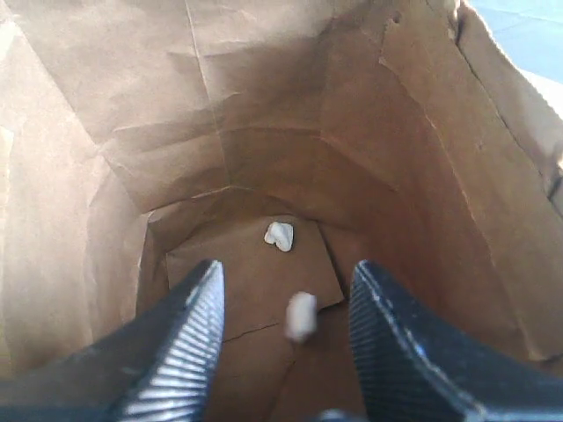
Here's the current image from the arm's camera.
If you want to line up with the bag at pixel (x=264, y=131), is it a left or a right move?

left

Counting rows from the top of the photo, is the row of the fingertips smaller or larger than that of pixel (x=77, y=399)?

smaller

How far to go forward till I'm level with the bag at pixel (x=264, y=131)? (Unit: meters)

0.181

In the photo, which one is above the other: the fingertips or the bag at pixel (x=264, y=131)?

the bag at pixel (x=264, y=131)

